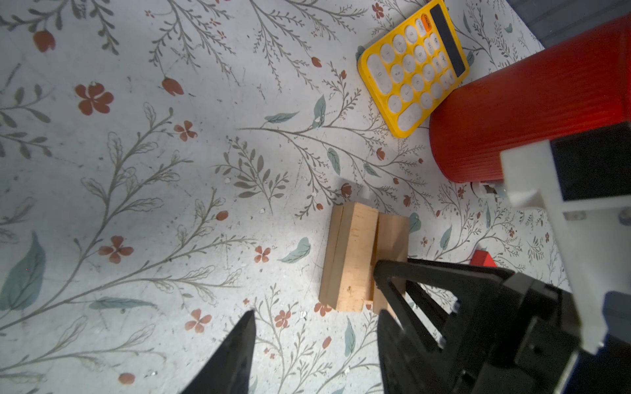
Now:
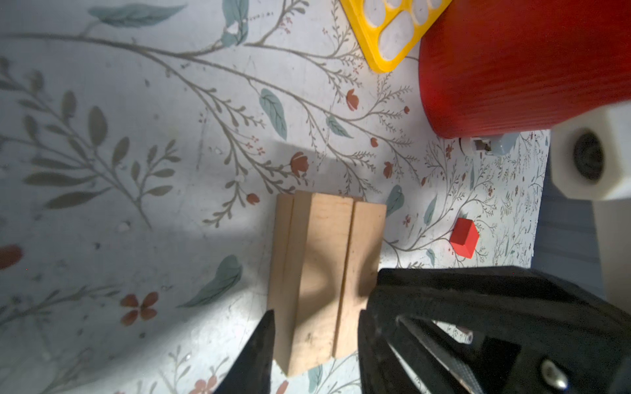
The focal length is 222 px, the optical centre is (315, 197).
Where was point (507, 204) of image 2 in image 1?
[537, 248]
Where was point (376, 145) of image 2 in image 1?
[397, 183]
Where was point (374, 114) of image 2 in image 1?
[395, 163]
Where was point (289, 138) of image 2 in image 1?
[341, 174]
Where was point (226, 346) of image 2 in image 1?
[297, 294]
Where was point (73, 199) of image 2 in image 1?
[247, 194]
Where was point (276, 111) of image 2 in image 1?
[335, 159]
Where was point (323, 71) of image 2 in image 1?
[362, 137]
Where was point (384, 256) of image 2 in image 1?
hidden
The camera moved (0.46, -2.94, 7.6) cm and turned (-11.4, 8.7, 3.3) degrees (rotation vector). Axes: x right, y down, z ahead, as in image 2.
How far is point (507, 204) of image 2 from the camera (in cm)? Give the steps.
Same point in image 1: (537, 248)
Lens distortion: small
With the camera's turn undone = (537, 248) rotated by (11.4, -8.7, -3.3) degrees = (476, 189)
Parallax in x = 476 - 507 = -31 px
Pixels from centre = 476 - 315 = 161 px
Depth = (focal length * move right - pixels from centre * move ahead) / parallax = (222 * 0.46 - 161 * 7.6) / (-31) = (102.12 - 1223.6) / (-31) = -1121.48 / (-31) = 36.2 cm
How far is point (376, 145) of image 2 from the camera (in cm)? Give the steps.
Same point in image 1: (397, 183)
Lens distortion: small
With the camera's turn undone = (397, 183) rotated by (11.4, -8.7, -3.3) degrees = (360, 135)
Parallax in x = 360 - 376 = -16 px
Pixels from centre = 360 - 315 = 45 px
Depth = (focal length * move right - pixels from centre * move ahead) / parallax = (222 * 0.46 - 45 * 7.6) / (-16) = (102.12 - 342) / (-16) = -239.88 / (-16) = 15.0 cm
